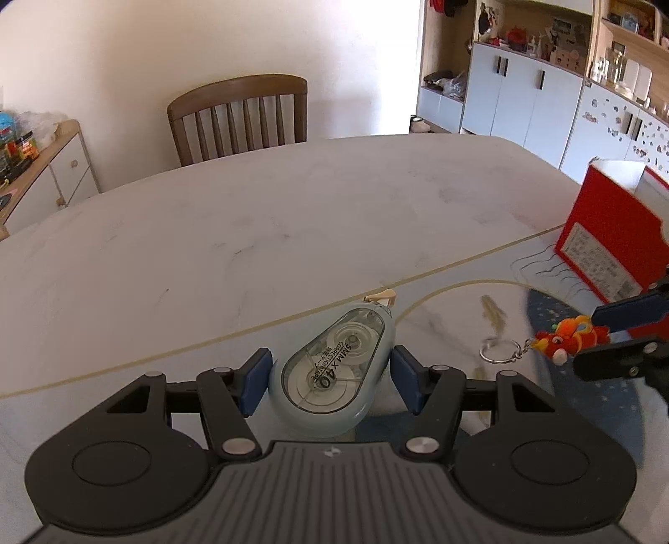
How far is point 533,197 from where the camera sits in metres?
0.36

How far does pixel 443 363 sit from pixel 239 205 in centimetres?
25.3

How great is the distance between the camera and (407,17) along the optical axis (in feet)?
2.86

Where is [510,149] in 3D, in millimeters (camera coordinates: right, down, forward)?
(339, -246, 486)

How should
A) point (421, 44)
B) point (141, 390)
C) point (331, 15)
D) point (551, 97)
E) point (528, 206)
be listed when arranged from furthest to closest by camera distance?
point (421, 44)
point (551, 97)
point (331, 15)
point (528, 206)
point (141, 390)

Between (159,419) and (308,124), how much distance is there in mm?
1176

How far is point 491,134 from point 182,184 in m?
2.43

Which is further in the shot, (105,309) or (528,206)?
(528,206)

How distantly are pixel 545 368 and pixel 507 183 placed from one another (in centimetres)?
29.5

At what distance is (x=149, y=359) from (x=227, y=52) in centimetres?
98.6

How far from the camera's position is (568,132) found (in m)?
1.40

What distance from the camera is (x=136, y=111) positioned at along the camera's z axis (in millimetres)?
753

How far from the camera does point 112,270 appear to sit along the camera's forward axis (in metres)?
0.25

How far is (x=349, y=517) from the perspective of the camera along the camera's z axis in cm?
4.1

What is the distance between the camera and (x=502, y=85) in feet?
5.63

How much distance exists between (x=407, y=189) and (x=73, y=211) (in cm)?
46.0

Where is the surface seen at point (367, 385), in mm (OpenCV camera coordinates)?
(16, 47, 134)

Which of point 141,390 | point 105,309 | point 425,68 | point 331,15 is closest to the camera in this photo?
point 141,390

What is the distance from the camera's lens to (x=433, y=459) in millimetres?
54

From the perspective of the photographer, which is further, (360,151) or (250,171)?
(360,151)

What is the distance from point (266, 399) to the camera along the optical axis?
0.561 feet

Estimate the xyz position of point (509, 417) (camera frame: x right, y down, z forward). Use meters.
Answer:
(0.045, 0.035, 0.065)

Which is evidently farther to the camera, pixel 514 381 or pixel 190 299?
pixel 190 299
